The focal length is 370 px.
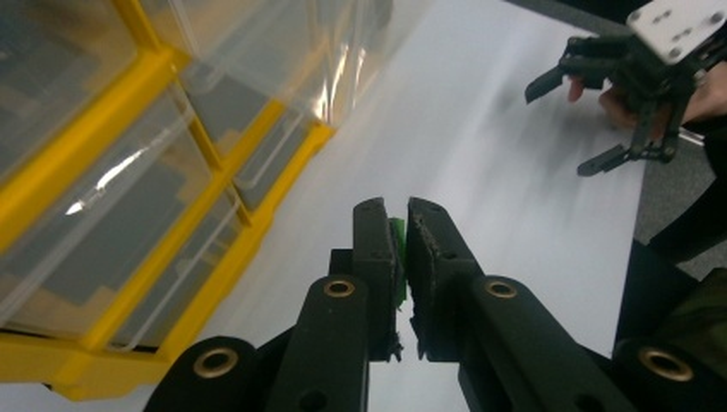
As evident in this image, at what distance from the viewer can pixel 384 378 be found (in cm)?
31.0

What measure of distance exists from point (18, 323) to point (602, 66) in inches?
18.12

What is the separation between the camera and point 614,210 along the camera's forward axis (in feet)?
1.293

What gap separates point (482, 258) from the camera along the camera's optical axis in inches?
14.23

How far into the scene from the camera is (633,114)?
1.255 feet

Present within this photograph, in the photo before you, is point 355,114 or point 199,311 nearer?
point 199,311

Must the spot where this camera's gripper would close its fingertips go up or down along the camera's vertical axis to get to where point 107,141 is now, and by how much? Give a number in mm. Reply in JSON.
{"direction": "up", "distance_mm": 32}

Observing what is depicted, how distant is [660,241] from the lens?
599 millimetres

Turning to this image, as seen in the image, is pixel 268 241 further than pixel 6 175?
Yes

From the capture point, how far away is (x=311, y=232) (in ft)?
1.168

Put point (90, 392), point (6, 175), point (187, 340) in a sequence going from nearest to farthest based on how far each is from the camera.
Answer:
point (6, 175) < point (90, 392) < point (187, 340)

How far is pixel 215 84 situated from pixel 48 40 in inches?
3.27

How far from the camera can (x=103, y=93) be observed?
0.454ft

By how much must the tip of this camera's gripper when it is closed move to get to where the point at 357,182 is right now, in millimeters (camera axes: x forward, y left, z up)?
(270, 16, 31)

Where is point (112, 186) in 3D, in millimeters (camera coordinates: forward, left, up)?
(153, 104, 8)

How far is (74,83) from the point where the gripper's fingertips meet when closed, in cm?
12.1

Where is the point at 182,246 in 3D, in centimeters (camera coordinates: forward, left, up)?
(22.6, 11.0, -2.4)

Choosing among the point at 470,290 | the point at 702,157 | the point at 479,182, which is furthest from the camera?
the point at 702,157

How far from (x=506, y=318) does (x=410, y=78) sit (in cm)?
42.4

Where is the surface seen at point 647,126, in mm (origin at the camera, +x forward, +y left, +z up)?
(326, -250, 71)

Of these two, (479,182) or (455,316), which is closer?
(455,316)

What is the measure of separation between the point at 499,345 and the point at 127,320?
0.218 m

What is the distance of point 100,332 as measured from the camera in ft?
0.625

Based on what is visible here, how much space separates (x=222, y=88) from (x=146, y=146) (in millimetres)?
58

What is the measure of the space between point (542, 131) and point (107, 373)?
0.453 m

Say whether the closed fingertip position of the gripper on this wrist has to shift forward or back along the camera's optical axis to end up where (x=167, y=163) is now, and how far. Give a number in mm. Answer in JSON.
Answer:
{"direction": "forward", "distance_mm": 74}

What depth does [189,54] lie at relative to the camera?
0.481 feet
